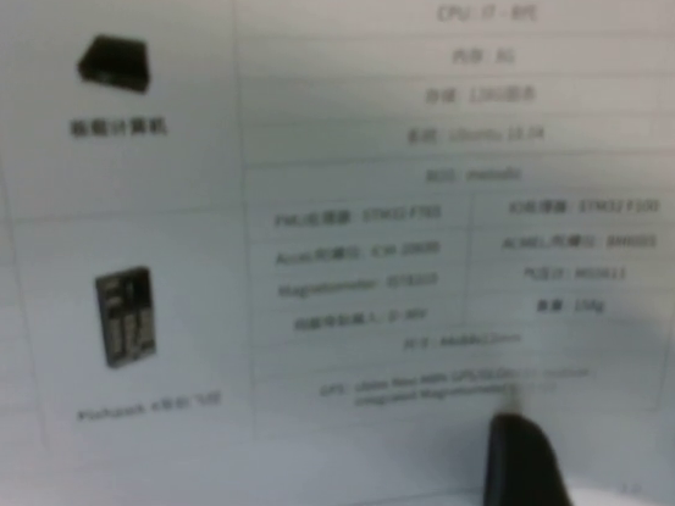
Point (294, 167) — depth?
~105 mm.
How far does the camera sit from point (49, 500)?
~117 mm.
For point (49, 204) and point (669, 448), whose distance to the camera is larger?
Point (669, 448).
